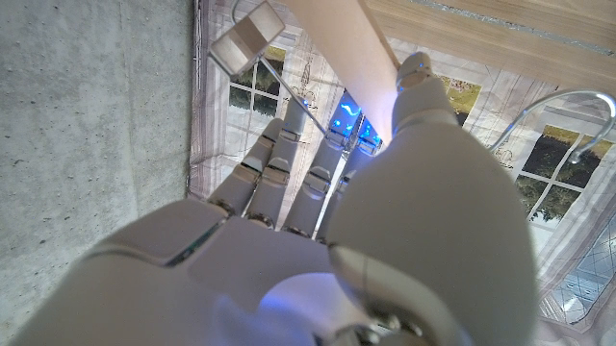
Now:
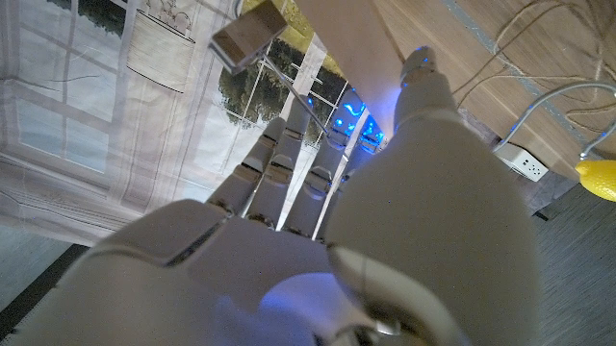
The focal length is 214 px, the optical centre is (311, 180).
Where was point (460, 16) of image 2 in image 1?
[554, 38]
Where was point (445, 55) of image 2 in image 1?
[549, 62]
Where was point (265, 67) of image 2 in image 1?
hidden
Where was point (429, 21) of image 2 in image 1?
[522, 44]
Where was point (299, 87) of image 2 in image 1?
hidden
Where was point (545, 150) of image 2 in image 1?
out of view
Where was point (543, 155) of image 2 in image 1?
out of view
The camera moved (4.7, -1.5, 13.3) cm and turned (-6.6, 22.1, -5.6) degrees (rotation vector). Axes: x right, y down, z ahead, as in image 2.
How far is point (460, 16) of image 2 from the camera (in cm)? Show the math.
In image 1: (554, 38)
Lens distortion: small, but non-square pixels can throw off triangulation
Depth: about 26.3 cm
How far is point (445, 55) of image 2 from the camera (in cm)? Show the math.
In image 1: (549, 62)
Lens distortion: small, but non-square pixels can throw off triangulation
Depth: about 37.8 cm
